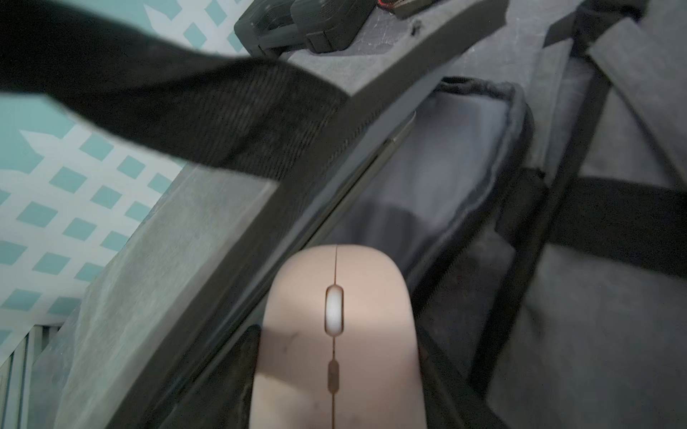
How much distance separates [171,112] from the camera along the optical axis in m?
0.050

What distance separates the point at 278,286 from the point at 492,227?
0.119 metres

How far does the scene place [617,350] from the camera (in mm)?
87

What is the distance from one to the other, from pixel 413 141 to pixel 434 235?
68mm

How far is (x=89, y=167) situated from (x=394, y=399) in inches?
21.50

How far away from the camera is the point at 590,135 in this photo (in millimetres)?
127

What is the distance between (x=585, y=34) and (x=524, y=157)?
9.2cm

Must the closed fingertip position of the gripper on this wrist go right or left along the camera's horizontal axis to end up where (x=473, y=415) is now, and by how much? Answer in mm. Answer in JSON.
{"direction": "right", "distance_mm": 32}

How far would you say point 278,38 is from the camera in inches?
14.49

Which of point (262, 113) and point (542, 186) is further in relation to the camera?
point (542, 186)

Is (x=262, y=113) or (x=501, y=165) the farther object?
(x=501, y=165)

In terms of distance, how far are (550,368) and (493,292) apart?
0.034m

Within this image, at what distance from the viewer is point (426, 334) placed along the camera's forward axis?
8.7 centimetres

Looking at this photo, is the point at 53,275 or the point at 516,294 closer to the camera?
the point at 516,294

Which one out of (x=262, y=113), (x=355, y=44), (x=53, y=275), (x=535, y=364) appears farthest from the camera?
(x=53, y=275)

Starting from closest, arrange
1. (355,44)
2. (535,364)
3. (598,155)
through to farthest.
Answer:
1. (535,364)
2. (598,155)
3. (355,44)

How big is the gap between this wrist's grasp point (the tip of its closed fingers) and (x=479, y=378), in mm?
65

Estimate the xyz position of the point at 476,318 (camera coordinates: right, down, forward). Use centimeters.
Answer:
(7.0, 5.1, 12.1)

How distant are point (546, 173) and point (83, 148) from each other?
58.2 cm

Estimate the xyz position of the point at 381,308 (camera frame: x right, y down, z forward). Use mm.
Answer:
(14, 30, 80)

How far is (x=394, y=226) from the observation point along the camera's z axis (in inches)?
5.68

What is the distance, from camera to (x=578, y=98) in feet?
0.461

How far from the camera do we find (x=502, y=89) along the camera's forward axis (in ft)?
0.466

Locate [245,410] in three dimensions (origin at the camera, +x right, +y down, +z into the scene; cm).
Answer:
(-2.8, 5.7, 7.3)

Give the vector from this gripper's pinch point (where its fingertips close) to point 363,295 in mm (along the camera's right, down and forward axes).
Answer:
(8, -24, -13)

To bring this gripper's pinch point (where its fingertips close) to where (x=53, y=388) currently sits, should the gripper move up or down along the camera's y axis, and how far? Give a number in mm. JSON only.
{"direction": "down", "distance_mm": 152}

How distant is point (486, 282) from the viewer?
12.5 cm
